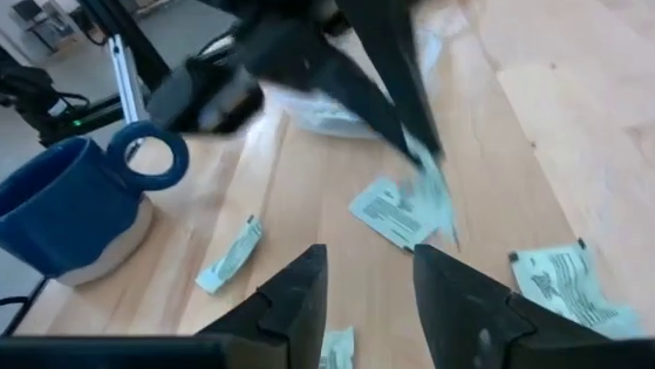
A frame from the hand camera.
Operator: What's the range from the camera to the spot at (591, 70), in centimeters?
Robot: 25.4 centimeters.
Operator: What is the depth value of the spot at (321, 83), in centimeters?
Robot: 15.2 centimeters.
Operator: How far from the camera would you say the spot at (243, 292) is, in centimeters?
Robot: 24.2 centimeters.
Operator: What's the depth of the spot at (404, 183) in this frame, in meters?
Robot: 0.251 meters.
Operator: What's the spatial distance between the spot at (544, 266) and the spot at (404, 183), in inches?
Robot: 4.0 inches.
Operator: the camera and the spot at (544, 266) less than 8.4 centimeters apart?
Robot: No.
